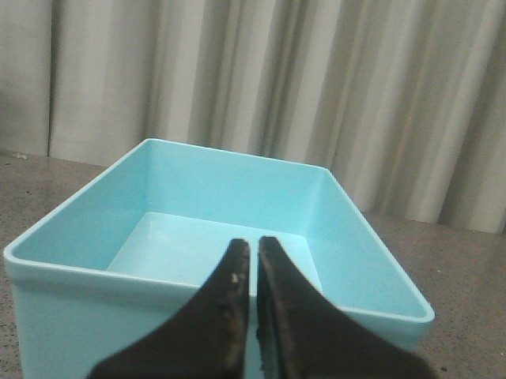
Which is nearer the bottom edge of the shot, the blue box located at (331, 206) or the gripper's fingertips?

the gripper's fingertips

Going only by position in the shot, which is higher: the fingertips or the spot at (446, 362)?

the fingertips

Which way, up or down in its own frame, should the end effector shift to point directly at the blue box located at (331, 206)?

down

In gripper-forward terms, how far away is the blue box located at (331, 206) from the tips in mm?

299 millimeters

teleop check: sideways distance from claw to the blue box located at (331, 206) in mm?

92 millimeters to the right

